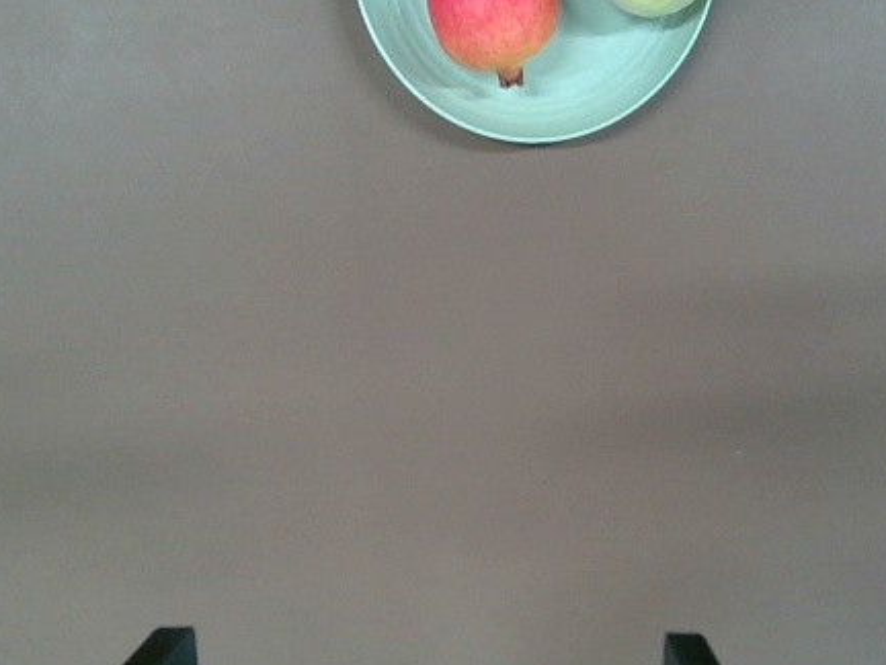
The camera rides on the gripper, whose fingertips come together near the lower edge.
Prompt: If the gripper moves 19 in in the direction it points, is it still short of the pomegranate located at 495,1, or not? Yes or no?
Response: no

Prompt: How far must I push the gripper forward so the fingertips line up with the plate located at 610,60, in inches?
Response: roughly 14.7 in

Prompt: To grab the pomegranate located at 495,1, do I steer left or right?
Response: right

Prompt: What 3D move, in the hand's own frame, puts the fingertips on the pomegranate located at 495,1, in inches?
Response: right 0.7 in, up 8.9 in, forward 12.0 in

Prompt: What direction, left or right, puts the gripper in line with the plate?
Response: right

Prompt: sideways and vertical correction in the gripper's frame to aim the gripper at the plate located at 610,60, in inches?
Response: right 3.6 in, up 8.4 in

